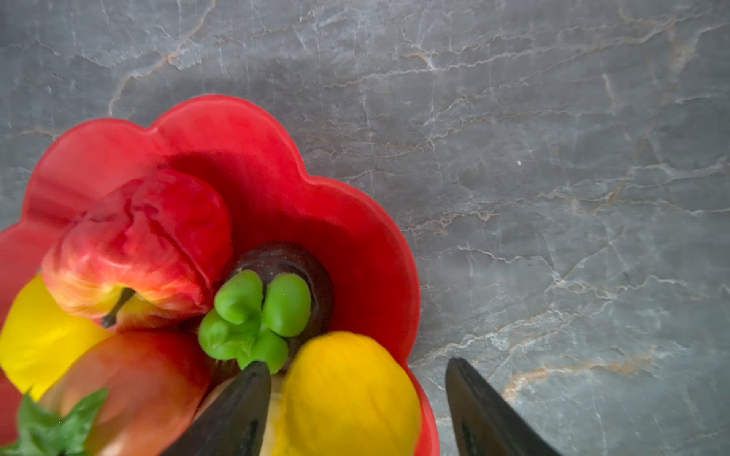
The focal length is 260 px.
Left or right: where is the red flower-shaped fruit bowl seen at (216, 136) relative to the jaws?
left

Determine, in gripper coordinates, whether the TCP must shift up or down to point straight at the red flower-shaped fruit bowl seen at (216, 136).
up

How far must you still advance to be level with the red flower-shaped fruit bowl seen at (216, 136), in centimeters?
around 7.9 centimeters

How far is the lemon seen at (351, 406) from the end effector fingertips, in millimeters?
around 12 millimeters

